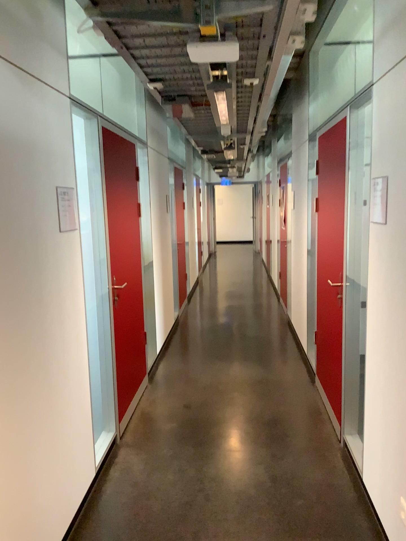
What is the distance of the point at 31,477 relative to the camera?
1801 millimetres

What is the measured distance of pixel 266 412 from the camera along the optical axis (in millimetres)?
3447

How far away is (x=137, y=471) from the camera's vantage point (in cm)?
274

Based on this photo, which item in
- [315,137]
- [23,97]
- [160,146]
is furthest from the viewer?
[160,146]

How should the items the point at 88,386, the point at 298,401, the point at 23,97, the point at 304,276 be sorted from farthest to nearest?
the point at 304,276
the point at 298,401
the point at 88,386
the point at 23,97

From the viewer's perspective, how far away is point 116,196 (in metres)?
3.16

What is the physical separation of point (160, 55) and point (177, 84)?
0.50 metres

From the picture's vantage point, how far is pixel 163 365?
4547 millimetres

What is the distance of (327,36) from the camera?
12.9ft

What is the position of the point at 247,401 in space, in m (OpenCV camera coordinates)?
(0.37, 1.11, 3.64)

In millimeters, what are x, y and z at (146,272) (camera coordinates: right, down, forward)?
(-509, 73, 4086)

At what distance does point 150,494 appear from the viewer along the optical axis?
2.52 m

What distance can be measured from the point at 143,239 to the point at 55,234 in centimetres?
199

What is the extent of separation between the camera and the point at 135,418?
339 cm

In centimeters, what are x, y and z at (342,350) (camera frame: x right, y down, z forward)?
(91, 56, 293)

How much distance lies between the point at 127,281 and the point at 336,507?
197 centimetres

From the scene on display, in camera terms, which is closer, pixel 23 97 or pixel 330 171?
pixel 23 97

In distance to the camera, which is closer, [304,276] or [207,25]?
[207,25]

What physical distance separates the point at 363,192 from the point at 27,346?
1.81 meters

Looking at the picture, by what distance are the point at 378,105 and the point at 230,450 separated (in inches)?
87.2

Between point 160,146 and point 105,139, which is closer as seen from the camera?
point 105,139

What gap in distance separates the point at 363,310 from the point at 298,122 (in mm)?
2576

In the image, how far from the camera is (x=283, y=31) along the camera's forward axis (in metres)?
1.92
